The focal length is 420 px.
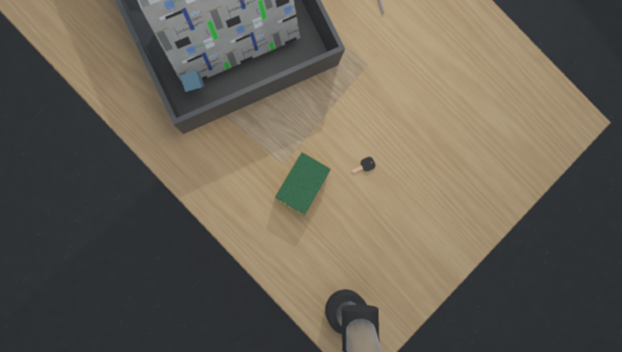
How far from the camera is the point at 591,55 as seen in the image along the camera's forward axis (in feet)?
5.35

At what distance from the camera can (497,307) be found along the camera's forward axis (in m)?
1.50

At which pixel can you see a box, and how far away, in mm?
(217, 21), 632 mm

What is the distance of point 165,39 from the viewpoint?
2.027ft

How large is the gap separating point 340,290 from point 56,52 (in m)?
0.63

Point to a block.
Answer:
(192, 80)

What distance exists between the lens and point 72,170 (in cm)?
140.9

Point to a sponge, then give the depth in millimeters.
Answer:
[302, 183], 706 millimeters

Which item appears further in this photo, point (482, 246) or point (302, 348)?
point (302, 348)

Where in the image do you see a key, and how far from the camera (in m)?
[365,165], 0.748 m

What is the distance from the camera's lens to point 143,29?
2.407 feet

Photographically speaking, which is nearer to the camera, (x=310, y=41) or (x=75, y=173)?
(x=310, y=41)

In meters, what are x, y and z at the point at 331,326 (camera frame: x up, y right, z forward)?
(-0.243, 0.033, 0.687)

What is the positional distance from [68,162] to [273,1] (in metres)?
1.09

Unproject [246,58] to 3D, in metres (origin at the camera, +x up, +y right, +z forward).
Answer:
(0.198, -0.109, 0.710)

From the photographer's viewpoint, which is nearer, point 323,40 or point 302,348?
point 323,40

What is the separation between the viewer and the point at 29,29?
719 mm

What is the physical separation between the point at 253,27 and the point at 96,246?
3.475 feet

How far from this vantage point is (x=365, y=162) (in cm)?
74.8

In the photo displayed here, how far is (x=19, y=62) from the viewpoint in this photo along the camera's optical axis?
1426 millimetres
